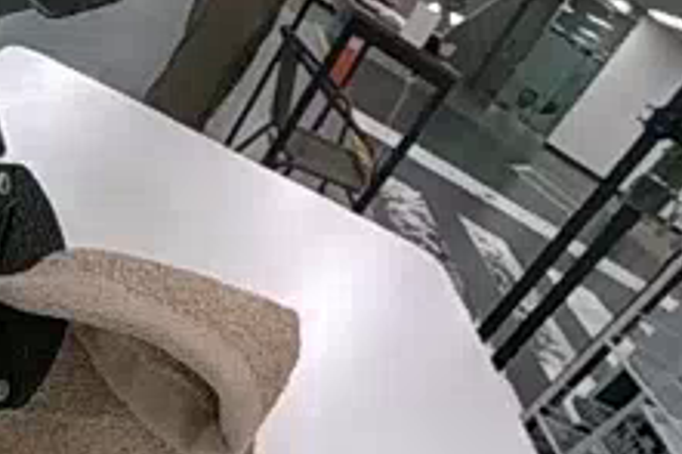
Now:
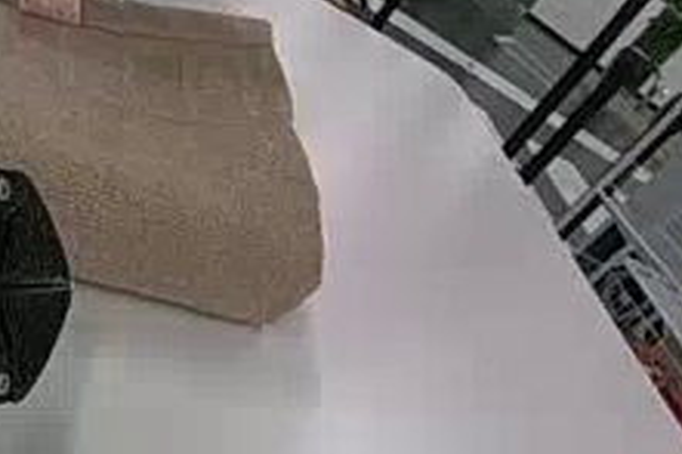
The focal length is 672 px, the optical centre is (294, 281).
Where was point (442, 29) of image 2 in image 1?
[460, 160]
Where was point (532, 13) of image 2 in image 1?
[550, 143]
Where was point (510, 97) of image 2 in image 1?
[530, 226]
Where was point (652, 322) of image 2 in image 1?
out of view
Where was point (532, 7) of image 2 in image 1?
[549, 137]
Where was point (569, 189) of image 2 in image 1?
[592, 320]
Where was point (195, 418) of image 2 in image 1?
out of view
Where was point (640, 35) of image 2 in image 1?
[656, 164]
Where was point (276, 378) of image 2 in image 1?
out of view
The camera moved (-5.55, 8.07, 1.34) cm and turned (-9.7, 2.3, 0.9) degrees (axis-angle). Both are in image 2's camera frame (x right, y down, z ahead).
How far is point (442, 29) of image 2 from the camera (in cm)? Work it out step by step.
Same point in image 1: (460, 160)
Lens distortion: small
Corrected for the turn = (460, 160) rotated by (9.7, -2.3, -0.9) degrees = (436, 37)
Disparity in y = 37 - 29 = 8 px, too small to triangulate
Estimated depth ~ 632.7 cm
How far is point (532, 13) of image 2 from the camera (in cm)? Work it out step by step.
Same point in image 1: (550, 143)
Lens distortion: small
Corrected for the turn = (550, 143) rotated by (9.7, -2.3, -0.9) degrees = (529, 18)
Disparity in y = 18 - 13 = 5 px, too small to triangulate
Estimated depth ~ 810.1 cm
